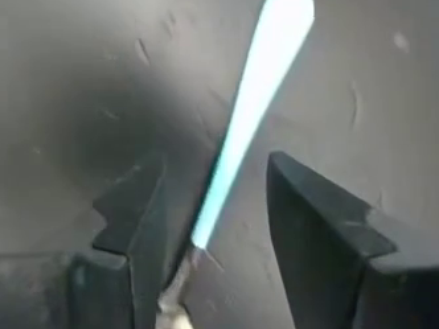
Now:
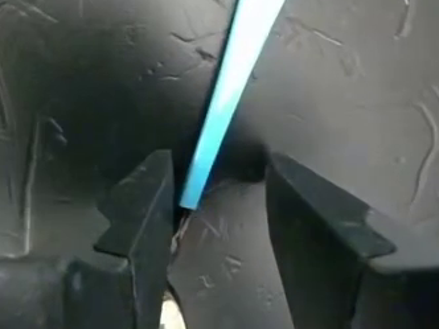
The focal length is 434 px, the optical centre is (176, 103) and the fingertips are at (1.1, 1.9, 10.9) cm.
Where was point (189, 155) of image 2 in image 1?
[203, 195]
